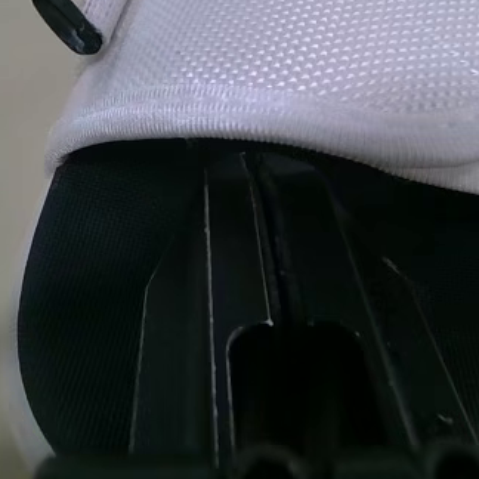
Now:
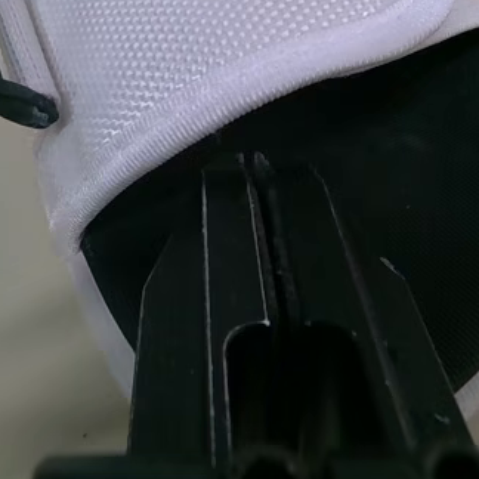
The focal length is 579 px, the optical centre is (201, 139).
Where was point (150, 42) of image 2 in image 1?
moved
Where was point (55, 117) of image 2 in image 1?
moved
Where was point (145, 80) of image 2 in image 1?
moved
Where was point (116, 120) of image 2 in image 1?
moved
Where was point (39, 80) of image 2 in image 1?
moved
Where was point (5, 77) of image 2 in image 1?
moved
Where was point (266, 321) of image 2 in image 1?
on the gripper
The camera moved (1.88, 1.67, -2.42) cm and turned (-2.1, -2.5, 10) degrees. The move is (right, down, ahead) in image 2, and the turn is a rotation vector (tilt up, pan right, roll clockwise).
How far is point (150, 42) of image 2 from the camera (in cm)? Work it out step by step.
Match in image 1: it moved, so can't triangulate
Estimated depth: about 9.1 cm
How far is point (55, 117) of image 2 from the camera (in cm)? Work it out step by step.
Match in image 1: it moved, so can't triangulate
Estimated depth: about 9.4 cm
